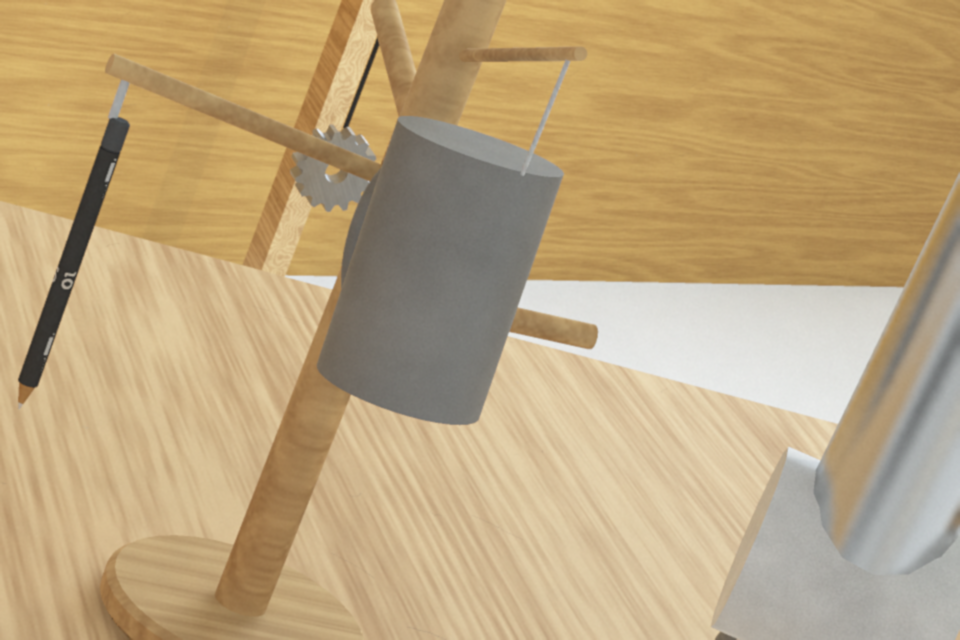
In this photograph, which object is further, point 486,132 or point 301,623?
point 486,132

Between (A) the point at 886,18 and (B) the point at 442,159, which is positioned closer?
(B) the point at 442,159

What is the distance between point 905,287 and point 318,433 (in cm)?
26.4

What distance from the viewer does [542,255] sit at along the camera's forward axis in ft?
16.927

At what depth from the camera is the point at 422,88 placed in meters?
1.011

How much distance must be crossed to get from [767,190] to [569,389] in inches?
163.32

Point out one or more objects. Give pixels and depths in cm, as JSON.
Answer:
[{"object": "mug", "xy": [436, 270], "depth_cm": 93.2}, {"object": "pen", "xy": [72, 256], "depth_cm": 99.8}]

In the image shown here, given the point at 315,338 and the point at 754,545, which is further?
the point at 315,338

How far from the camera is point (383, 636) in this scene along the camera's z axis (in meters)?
1.145

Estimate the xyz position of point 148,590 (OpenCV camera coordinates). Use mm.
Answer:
(-137, 112, 1067)

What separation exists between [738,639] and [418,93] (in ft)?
0.808

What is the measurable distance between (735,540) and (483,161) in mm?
556

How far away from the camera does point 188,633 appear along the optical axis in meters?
1.044

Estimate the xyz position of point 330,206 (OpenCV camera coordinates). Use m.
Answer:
(-0.065, -0.049, 1.111)

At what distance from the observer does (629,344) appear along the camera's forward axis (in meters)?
5.018

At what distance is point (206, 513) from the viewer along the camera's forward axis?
1196 millimetres

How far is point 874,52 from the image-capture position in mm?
5706

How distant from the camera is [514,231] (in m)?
0.936
